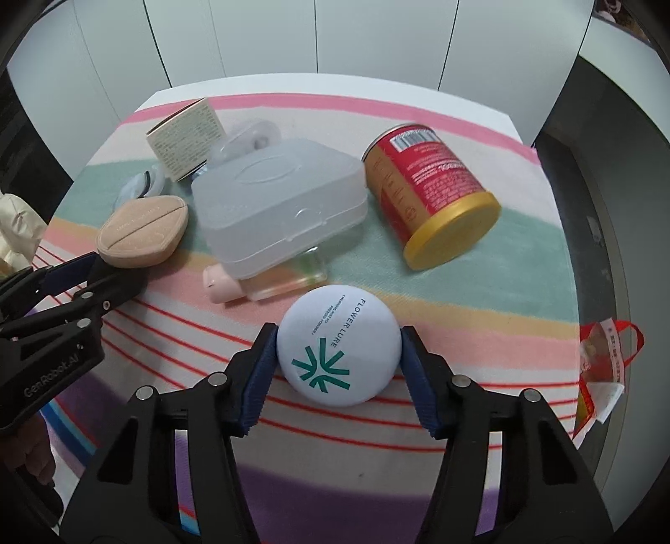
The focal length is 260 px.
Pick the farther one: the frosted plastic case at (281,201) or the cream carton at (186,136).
the cream carton

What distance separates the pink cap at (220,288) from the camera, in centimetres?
approximately 11.5 centimetres

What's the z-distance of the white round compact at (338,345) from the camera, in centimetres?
approximately 10.6 centimetres

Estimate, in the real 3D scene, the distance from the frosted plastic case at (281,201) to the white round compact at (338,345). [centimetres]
approximately 6.5 centimetres

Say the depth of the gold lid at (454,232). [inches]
approximately 4.2 inches

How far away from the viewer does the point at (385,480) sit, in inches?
approximately 3.6 inches

